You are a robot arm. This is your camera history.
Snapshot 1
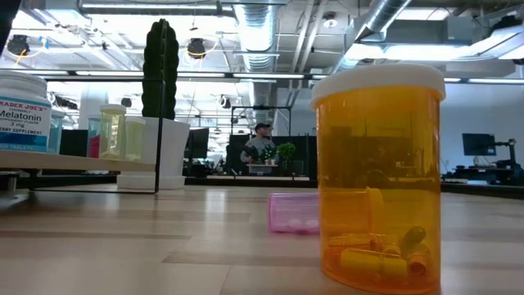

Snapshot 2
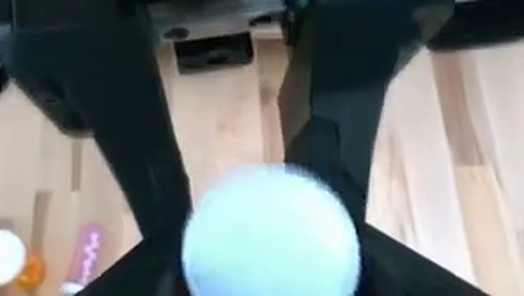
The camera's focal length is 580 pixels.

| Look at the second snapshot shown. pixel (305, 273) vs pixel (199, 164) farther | pixel (199, 164) |
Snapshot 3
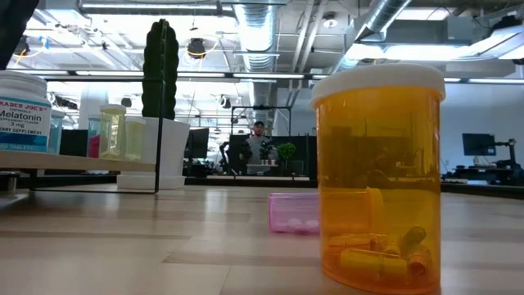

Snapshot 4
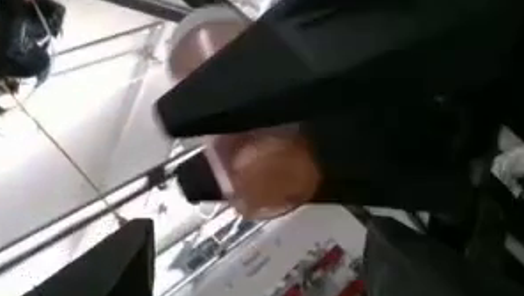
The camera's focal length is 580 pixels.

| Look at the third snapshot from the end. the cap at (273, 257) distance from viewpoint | 83 millimetres |
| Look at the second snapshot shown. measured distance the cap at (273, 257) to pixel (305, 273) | 5 millimetres |
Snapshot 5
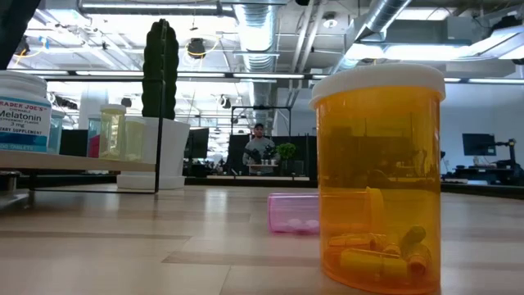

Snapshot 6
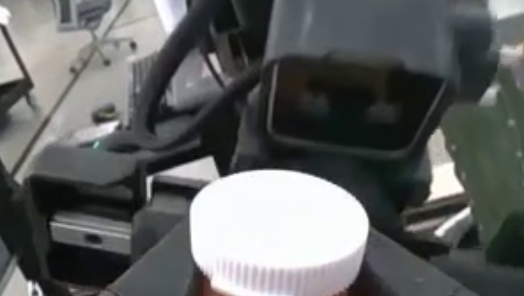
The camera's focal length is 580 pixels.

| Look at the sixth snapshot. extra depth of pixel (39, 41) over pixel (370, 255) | 4828 millimetres |
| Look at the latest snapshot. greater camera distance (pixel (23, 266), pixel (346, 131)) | pixel (23, 266) |
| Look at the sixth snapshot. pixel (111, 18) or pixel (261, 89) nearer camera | pixel (261, 89) |
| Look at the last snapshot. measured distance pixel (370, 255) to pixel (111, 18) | 5327 millimetres |
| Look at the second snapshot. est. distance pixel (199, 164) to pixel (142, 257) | 467 millimetres |
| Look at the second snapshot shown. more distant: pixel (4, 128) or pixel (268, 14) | pixel (4, 128) |
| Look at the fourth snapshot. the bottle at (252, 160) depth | 135 millimetres |
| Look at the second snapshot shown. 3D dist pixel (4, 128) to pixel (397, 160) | 389 millimetres |
